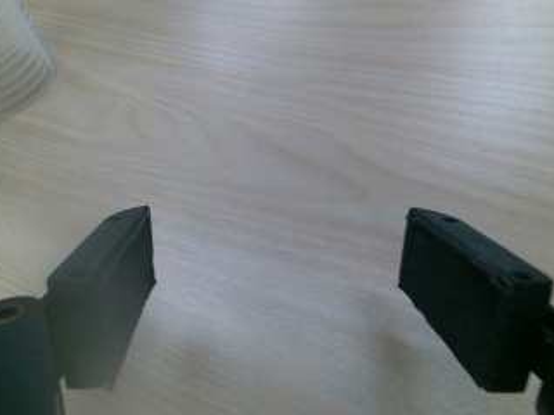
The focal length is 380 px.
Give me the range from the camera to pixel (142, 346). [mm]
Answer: Pixel (142, 346) sits about 117 mm away.
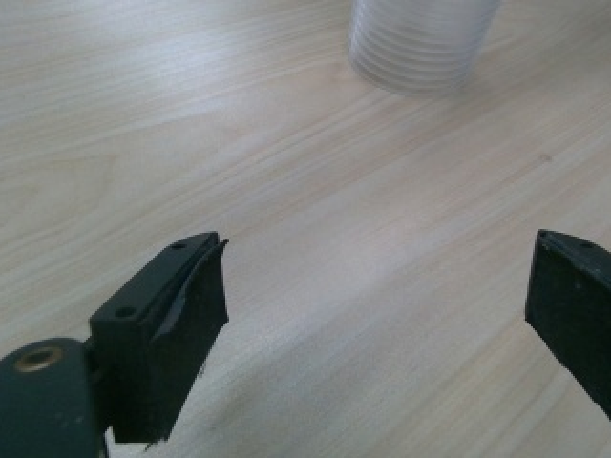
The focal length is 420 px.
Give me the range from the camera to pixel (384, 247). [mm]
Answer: Pixel (384, 247) sits about 161 mm away.
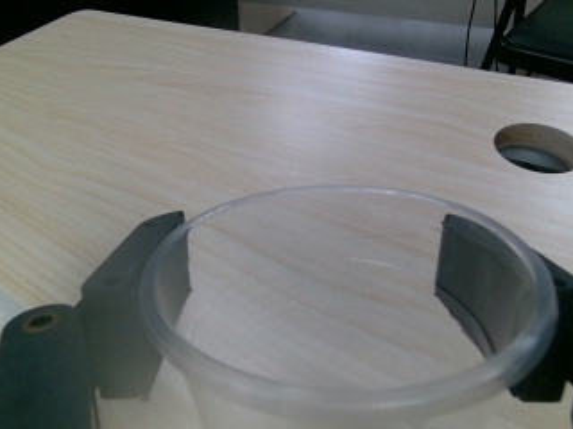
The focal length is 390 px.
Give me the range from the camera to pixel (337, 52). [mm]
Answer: Pixel (337, 52) sits about 355 mm away.
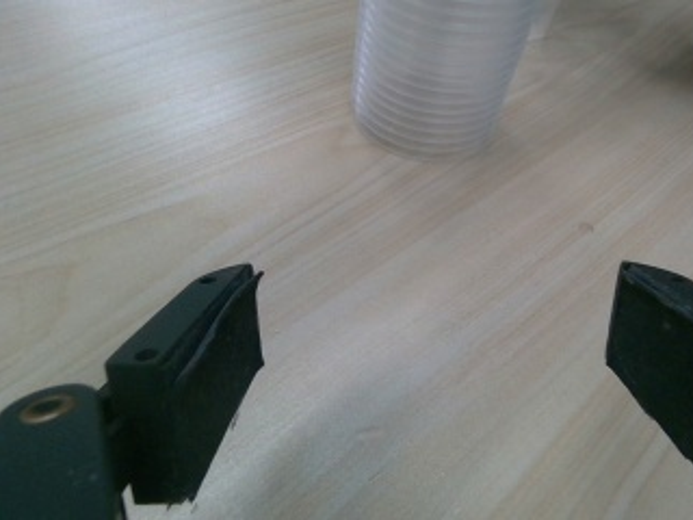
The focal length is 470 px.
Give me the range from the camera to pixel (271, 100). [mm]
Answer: Pixel (271, 100) sits about 230 mm away.
